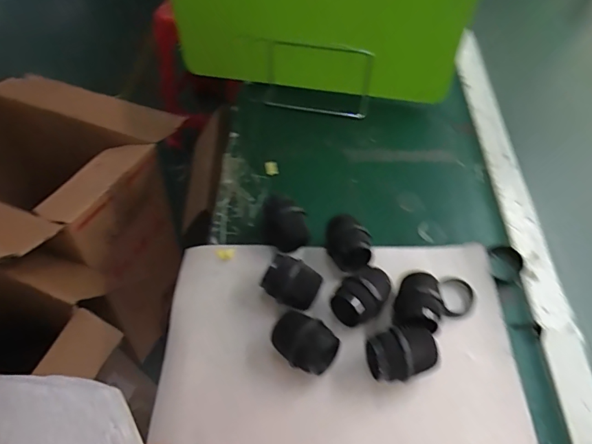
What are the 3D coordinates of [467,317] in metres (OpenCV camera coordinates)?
(0.175, 0.097, 0.433)

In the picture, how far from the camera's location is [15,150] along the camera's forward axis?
3.314 ft

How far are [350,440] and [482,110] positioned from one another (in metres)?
0.501

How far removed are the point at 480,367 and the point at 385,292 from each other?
0.367 ft

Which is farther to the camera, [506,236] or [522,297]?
[506,236]

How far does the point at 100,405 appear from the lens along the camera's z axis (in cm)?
27.5

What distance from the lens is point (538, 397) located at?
39.5cm

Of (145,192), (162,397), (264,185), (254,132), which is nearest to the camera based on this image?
(162,397)

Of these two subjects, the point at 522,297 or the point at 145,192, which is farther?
the point at 145,192

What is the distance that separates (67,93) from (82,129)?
12.7cm

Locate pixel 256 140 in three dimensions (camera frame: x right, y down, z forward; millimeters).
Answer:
(-55, -115, 590)

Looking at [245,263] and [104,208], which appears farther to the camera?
[104,208]

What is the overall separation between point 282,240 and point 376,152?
19.5 cm

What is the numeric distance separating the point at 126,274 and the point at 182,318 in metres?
0.511

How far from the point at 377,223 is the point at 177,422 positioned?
11.85 inches

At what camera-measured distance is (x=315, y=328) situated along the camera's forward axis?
1.246ft

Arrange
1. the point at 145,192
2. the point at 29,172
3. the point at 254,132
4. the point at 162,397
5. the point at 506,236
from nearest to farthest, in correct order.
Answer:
the point at 162,397 < the point at 506,236 < the point at 254,132 < the point at 145,192 < the point at 29,172

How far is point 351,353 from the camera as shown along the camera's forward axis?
0.411 m

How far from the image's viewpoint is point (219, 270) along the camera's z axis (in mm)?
464

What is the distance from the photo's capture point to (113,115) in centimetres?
112.0

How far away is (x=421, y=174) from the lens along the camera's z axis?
55.3 centimetres

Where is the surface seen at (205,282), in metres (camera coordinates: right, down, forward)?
(-0.098, 0.066, 0.457)

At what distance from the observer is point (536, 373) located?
1.332ft
